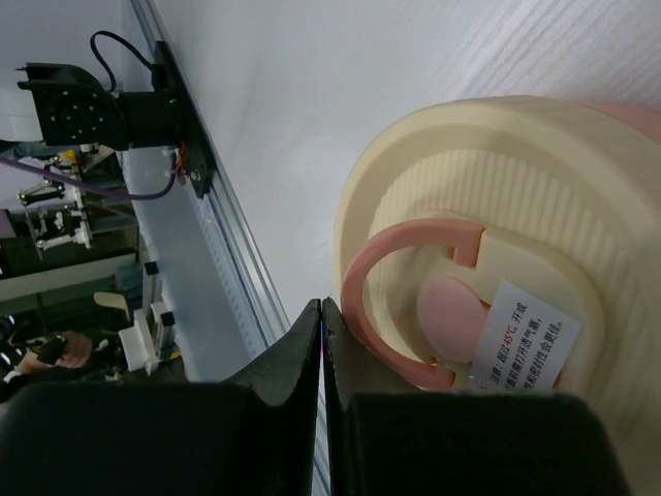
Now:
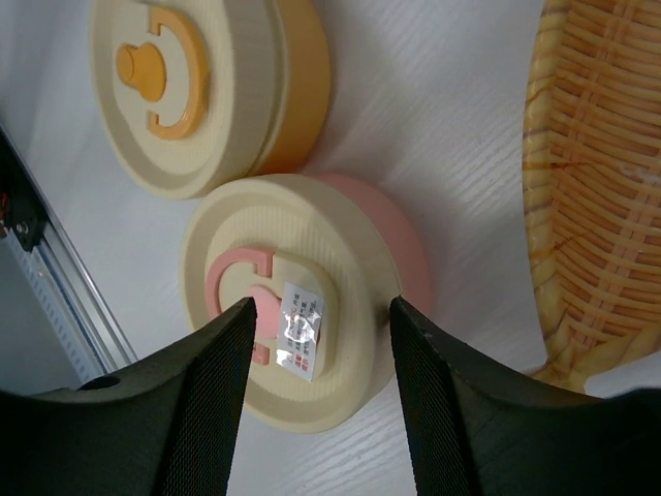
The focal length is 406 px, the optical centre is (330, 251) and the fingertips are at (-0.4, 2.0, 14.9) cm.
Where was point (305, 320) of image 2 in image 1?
[532, 350]
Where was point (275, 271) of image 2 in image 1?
[483, 260]
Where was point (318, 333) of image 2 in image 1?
[558, 376]
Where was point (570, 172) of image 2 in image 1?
out of view
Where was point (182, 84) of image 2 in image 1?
out of view
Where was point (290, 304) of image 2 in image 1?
[507, 317]
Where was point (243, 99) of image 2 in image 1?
out of view
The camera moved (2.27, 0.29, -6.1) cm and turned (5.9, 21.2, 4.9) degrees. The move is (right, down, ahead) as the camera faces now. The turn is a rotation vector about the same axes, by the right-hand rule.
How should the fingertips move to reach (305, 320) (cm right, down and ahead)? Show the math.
Same point in image 1: (532, 350)
Lens distortion: small
Without the rotation = (532, 350) rotated by (-5.9, -21.2, -4.9) degrees = (379, 372)
Shift in x = 379 - 305 = 74 px
Pixels from centre = 379 - 330 = 49 px
Depth = (focal length * move right - pixels from centre * move ahead) / shift = (406 * 2.27 - 49 * (-6.1)) / 74 = (921.62 - (-298.9)) / 74 = 1220.52 / 74 = 16.5 cm
Right of the camera = (x - centre x) * depth / focal length = (305 - 330) * 16.5 / 406 = -1.0 cm
Down from the camera = (y - centre y) * depth / focal length = (320 - 251) * 16.5 / 406 = 2.8 cm
Offset = (right, down, depth) - fingertips = (-1.0, 2.8, 16.5) - (-0.4, 2.0, 14.9) = (-0.6, 0.8, 1.6) cm
Between the fingers? maybe
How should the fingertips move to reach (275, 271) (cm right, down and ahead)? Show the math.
Same point in image 1: (483, 260)
Lens distortion: small
Without the rotation = (483, 260) rotated by (-5.9, -21.2, -4.9) degrees = (329, 294)
Shift in x = 329 - 275 = 54 px
Pixels from centre = 329 - 330 = -1 px
Depth = (focal length * move right - pixels from centre * move ahead) / shift = (406 * 2.27 - (-1) * (-6.1)) / 54 = (921.62 - 6.1) / 54 = 915.52 / 54 = 17.0 cm
Right of the camera = (x - centre x) * depth / focal length = (275 - 330) * 17.0 / 406 = -2.3 cm
Down from the camera = (y - centre y) * depth / focal length = (271 - 251) * 17.0 / 406 = 0.8 cm
Offset = (right, down, depth) - fingertips = (-2.3, 0.8, 17.0) - (-0.4, 2.0, 14.9) = (-1.9, -1.2, 2.1) cm
Between the fingers? no
